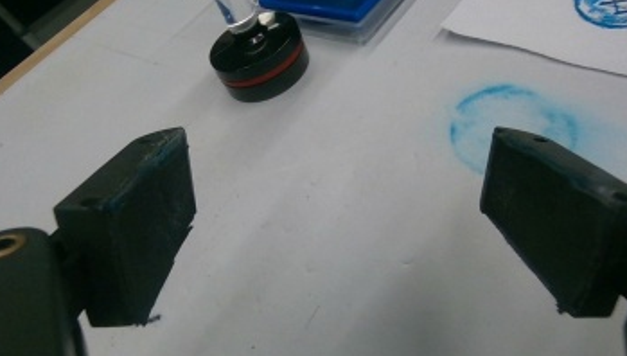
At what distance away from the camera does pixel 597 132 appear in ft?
0.46

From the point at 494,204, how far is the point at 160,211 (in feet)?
0.27

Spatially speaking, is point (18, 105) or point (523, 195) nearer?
point (523, 195)

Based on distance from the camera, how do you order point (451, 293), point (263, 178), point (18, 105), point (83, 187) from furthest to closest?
1. point (18, 105)
2. point (263, 178)
3. point (451, 293)
4. point (83, 187)

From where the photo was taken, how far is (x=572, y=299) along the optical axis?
7.6 centimetres

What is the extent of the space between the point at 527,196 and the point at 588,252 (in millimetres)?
19

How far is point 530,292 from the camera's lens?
0.387 feet

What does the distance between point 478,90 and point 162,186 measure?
14.1 centimetres

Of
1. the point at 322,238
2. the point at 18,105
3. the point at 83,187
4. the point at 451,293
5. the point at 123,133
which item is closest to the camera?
the point at 83,187

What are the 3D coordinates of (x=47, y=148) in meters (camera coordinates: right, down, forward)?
(-0.178, -0.020, 0.260)

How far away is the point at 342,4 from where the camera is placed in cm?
21.9

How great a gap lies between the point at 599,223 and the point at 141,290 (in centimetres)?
8.7

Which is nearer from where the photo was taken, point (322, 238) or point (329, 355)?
point (329, 355)

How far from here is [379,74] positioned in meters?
0.20

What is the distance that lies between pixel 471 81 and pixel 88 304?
0.17 m

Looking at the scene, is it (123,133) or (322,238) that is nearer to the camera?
(322,238)

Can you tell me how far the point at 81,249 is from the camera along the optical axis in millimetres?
69

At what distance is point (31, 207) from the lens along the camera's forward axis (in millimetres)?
226

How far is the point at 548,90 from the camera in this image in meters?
0.16

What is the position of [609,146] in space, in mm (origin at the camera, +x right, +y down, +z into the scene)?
(105, -11, 136)

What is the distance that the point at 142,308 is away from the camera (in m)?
0.08

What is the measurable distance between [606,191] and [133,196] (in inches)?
3.48

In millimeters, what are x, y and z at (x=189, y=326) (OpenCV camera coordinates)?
(-47, 57, 148)
